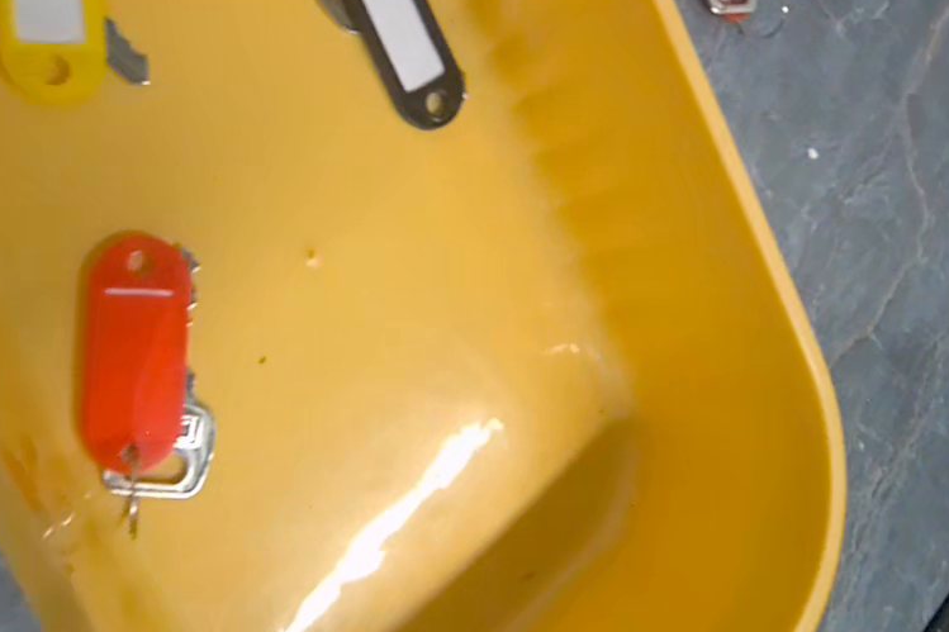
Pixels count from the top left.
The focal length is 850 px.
is the red-tagged key near (134, 319) thinner than 10 mm across
(yes/no)
No
If you stretched a string from the black-tagged key near (388, 9) straight to the red-tagged key near (134, 319), how long would it be (mm)?
Around 99 mm
Identify the one closer to the camera: the black-tagged key near (388, 9) or the red-tagged key near (134, 319).
The red-tagged key
